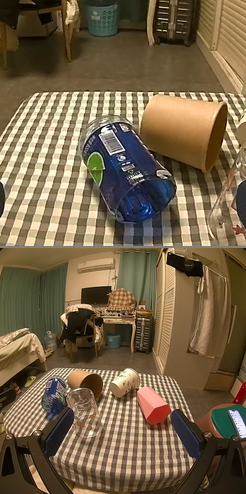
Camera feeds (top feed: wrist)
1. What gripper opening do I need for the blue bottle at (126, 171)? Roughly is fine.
60 mm or so.
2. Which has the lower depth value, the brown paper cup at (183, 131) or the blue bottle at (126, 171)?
The blue bottle.
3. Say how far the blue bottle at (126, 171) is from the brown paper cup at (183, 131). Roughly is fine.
Around 89 mm.
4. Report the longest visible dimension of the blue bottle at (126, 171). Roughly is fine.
around 118 mm
